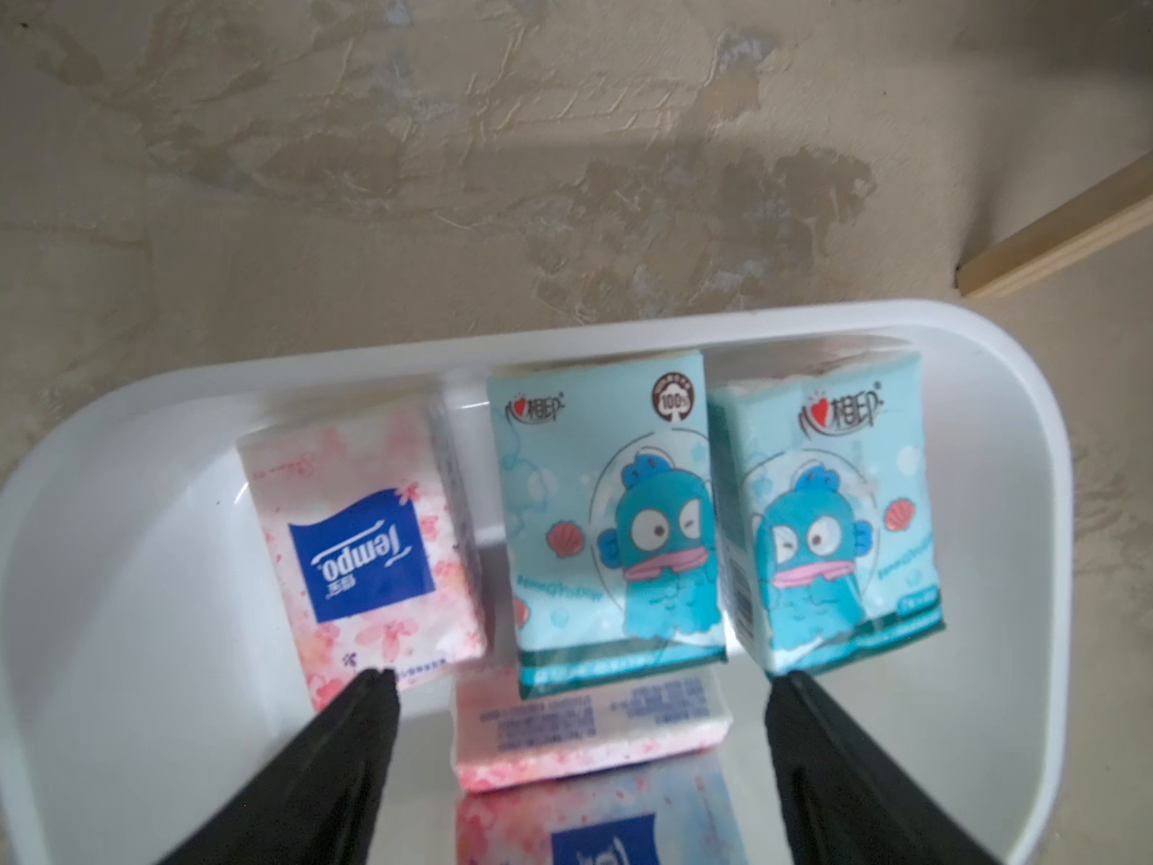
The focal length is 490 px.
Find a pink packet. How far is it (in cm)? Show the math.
Position in the image: (352, 484)
Endpoints: (336, 420), (410, 686)
Apparent span = √((410 − 336)² + (686 − 420)²) = 276 px
Real span ≈ 7.0 cm
Distance = focal length × real span ÷ apparent span = 490 × 7.0 ÷ 276 = 12.4 cm
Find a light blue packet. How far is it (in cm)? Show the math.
Position in the image: (818, 445)
Endpoints: (813, 376), (838, 664)
Apparent span = √((838 − 813)² + (664 − 376)²) = 289 px
Real span ≈ 6.9 cm
Distance = focal length × real span ÷ apparent span = 490 × 6.9 ÷ 289 = 11.7 cm
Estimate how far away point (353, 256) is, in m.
0.148
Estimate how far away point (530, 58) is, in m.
0.149
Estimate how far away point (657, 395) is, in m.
0.110
